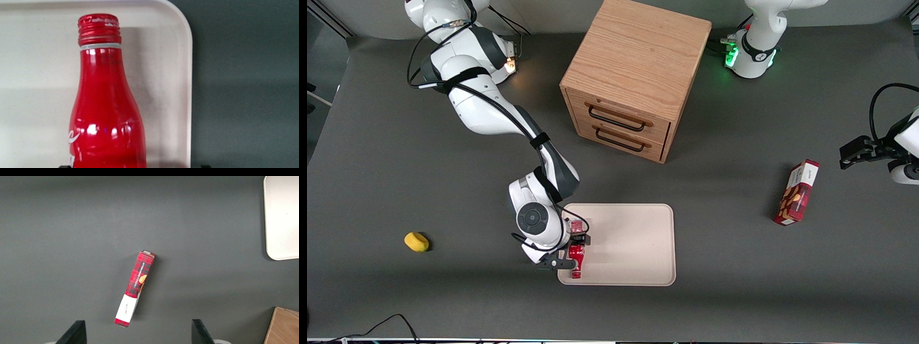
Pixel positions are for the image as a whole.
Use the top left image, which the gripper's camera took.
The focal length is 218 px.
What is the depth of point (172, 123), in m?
0.18
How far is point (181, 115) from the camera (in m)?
0.18
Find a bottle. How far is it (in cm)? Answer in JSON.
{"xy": [107, 129], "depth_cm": 12.7}
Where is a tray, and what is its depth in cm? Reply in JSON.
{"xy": [21, 73], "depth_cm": 18.1}
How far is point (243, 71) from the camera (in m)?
0.17
